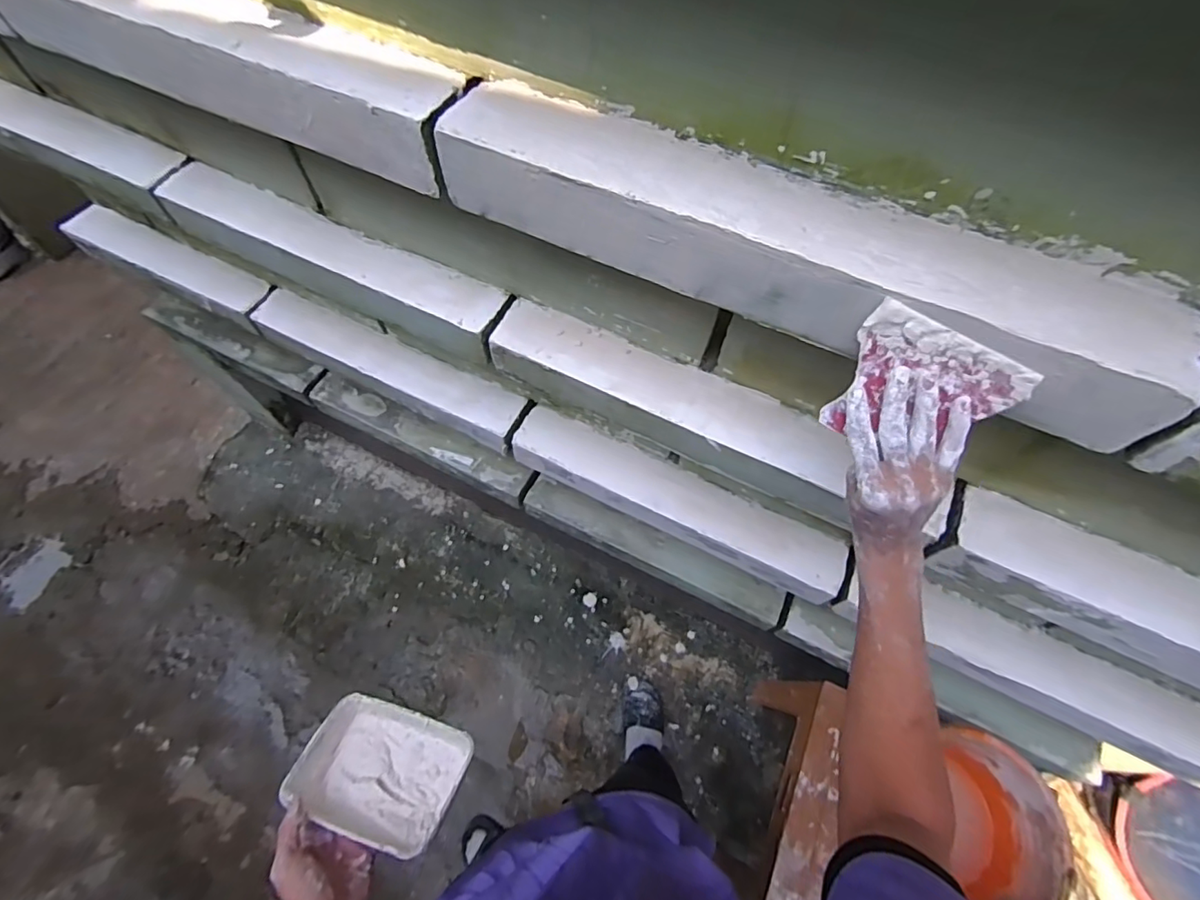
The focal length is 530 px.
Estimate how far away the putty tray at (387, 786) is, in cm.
53.1
